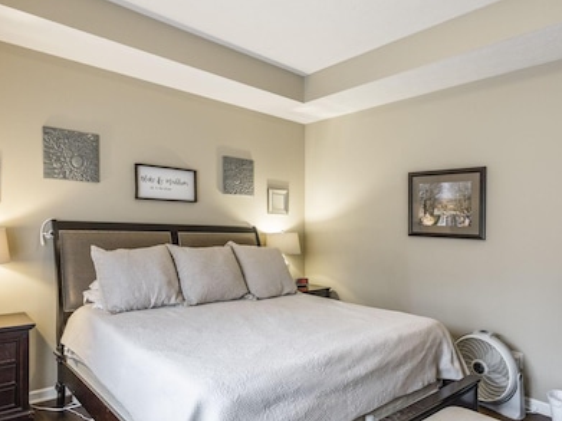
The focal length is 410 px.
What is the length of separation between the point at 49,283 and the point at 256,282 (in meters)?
1.58

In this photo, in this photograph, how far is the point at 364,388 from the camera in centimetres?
193

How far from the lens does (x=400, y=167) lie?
3983mm

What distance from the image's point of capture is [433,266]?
12.0 feet

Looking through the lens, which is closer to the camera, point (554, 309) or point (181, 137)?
point (554, 309)

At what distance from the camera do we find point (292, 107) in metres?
4.33

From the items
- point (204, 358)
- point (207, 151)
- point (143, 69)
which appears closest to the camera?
point (204, 358)

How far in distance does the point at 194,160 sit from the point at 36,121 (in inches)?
52.3

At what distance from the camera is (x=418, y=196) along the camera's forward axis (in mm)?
3785

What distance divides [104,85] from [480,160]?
316 centimetres

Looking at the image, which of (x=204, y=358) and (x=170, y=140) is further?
(x=170, y=140)

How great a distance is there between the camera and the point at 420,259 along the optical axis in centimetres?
377

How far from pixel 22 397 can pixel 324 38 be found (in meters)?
3.33

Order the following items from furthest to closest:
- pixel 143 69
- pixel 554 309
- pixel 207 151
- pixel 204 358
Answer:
1. pixel 207 151
2. pixel 143 69
3. pixel 554 309
4. pixel 204 358

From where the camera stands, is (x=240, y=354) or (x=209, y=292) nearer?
(x=240, y=354)

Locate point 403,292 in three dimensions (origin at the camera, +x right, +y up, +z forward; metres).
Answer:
(1.18, -0.79, 3.89)

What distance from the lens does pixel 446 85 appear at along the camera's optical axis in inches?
140

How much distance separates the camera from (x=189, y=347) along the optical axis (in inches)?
79.7

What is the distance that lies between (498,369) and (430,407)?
1199 mm

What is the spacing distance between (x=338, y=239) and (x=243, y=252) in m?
1.38

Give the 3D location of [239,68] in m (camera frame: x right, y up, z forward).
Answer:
(-0.36, 1.22, 3.69)

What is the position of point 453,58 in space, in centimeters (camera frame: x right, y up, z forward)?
(125, 109, 301)

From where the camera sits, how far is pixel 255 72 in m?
3.79
